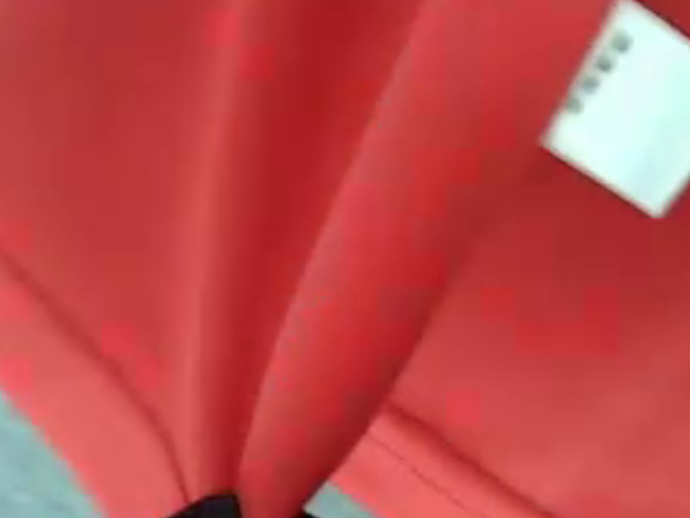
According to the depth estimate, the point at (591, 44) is 0.146 m from the camera.
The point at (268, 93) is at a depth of 0.147 m.
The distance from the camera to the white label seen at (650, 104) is 0.155 m.
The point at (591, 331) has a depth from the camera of 0.163 m.
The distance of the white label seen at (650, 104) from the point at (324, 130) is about 0.050 m.
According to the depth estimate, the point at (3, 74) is 0.157 m from the camera.
